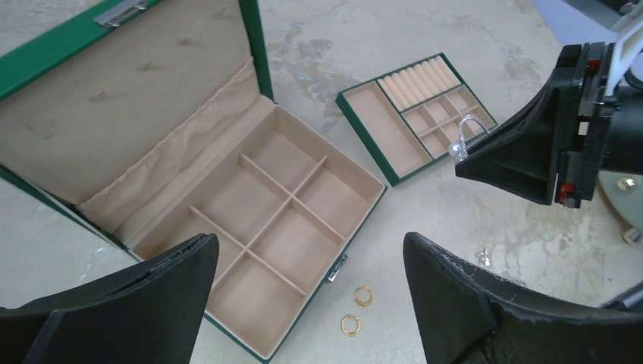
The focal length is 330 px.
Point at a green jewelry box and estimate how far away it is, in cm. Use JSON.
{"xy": [150, 139], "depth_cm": 27.6}
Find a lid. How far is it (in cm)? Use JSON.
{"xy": [90, 117], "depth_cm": 22.0}
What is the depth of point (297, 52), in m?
0.504
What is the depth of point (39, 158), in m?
0.202
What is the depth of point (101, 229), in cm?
27.9
